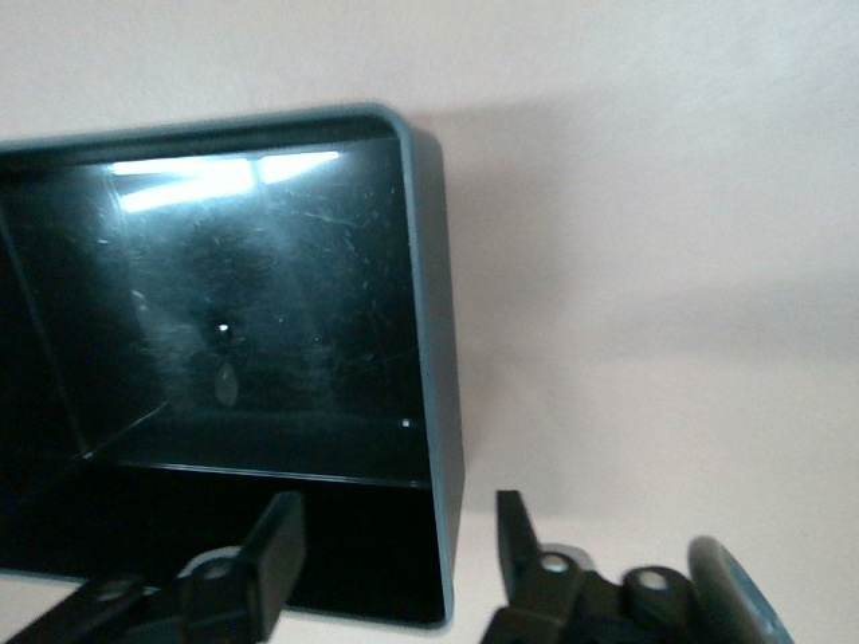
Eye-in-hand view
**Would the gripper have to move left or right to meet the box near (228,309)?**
left

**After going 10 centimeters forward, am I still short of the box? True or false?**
True

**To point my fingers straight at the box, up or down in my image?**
up

